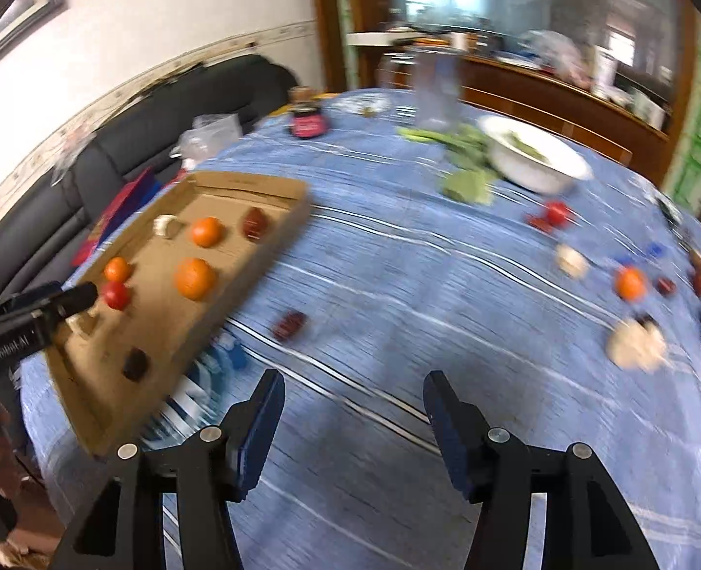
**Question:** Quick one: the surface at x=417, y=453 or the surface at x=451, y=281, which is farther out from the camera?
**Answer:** the surface at x=451, y=281

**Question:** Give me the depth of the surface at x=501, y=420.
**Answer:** 0.16 m

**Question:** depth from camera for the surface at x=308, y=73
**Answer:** 1.32 m

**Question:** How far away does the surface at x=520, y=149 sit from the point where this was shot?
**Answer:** 0.32 m

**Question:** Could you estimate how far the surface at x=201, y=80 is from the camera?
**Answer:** 0.90 m

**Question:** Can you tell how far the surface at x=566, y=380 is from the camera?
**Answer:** 0.17 m

